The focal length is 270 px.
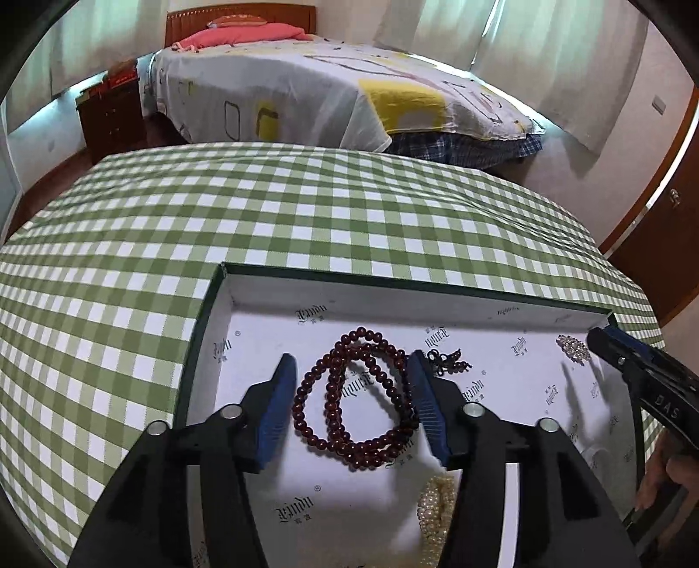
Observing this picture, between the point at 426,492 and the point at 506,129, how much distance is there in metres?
1.085

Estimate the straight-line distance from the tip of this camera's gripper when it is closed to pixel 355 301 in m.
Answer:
0.033

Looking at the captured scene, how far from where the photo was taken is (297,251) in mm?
182

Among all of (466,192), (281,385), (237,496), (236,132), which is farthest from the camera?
(236,132)

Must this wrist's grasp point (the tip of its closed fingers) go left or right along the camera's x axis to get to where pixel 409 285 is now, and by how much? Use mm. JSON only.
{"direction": "right", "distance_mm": 30}

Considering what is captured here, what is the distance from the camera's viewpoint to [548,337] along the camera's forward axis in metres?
0.180

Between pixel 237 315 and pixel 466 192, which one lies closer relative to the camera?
pixel 237 315

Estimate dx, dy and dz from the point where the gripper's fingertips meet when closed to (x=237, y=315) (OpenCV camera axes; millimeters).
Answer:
(-66, -22, 13)

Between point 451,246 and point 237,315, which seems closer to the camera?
point 237,315

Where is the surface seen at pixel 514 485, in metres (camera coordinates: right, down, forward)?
(0.099, 0.119, 0.110)

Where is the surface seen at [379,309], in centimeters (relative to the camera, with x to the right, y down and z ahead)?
(1.5, 1.0, 15.1)

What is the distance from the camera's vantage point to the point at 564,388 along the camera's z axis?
0.508 feet

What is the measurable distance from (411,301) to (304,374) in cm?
7.0

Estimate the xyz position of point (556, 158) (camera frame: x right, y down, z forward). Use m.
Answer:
(1.186, -0.781, 1.078)

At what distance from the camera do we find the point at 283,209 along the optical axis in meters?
0.206

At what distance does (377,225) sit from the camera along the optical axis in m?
0.211

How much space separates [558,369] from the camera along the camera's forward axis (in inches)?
6.46

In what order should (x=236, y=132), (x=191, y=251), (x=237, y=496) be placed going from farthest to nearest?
(x=236, y=132)
(x=191, y=251)
(x=237, y=496)

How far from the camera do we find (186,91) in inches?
25.54

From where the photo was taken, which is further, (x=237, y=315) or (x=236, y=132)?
(x=236, y=132)

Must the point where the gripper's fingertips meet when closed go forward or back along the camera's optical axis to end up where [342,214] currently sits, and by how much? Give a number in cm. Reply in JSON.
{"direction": "forward", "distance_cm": 8.3}

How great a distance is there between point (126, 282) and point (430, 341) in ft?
0.692

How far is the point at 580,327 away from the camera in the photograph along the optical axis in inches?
7.36

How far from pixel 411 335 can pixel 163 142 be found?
1.854 meters

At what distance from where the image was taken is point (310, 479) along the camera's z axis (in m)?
0.103

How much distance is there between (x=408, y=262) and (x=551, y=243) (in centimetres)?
21.8

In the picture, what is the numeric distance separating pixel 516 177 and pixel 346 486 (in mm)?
1798
